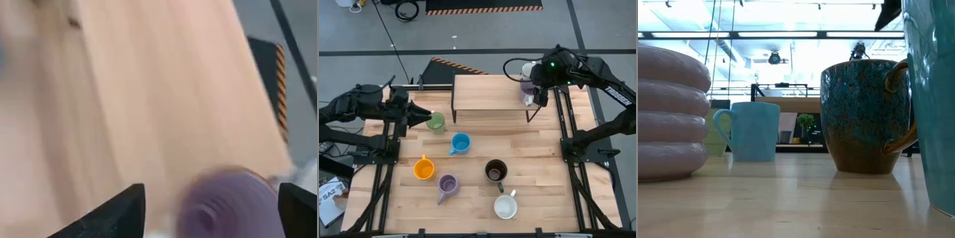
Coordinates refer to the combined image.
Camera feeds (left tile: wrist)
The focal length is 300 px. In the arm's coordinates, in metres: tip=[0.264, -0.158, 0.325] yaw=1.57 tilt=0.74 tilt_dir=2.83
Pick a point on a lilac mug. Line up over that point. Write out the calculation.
Lilac mug: pixel (228, 230)
Where the gripper would land: (131, 233)
Offset right in the picture ~ 0.067 m
Offset up in the picture ~ -0.004 m
Picture right, in the arm's axes = (cos(yaw), sin(yaw)) = (cos(1.57), sin(1.57)) = (0.001, 1.000)
Picture up, in the arm's axes = (-sin(yaw), cos(yaw)) = (-1.000, 0.001)
Move = offset right * picture right + offset up * picture up = 0.067 * (0.001, 1.000) + (-0.004) * (-1.000, 0.001) = (0.004, 0.067) m
Goal = tip + move = (0.264, -0.158) + (0.004, 0.067) = (0.268, -0.091) m
Distance to move = sqrt(0.004**2 + 0.067**2) = 0.067 m
Lined up before the move (within 0.02 m)? 0.067 >= 0.02, so no
